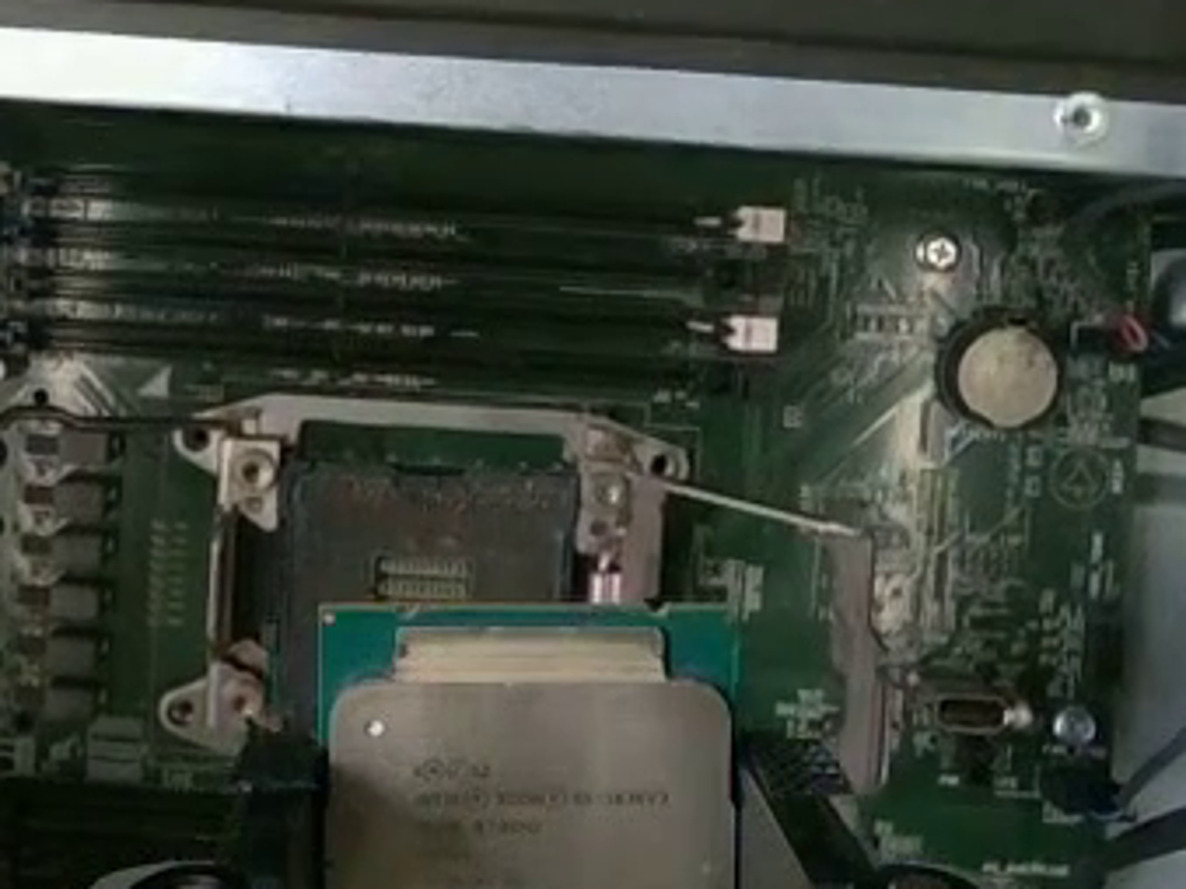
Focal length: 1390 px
**Question:** Were the coin battery at 1005,372 and the socket swapped, would the camera then see the socket to the left or right of the coin battery at 1005,372?
A. right
B. left
**Answer:** A

**Question:** Picture this frame reflected across its horizontal center line. On which side of the coin battery at 1005,372, right or left, does the socket land?
A. right
B. left
**Answer:** B

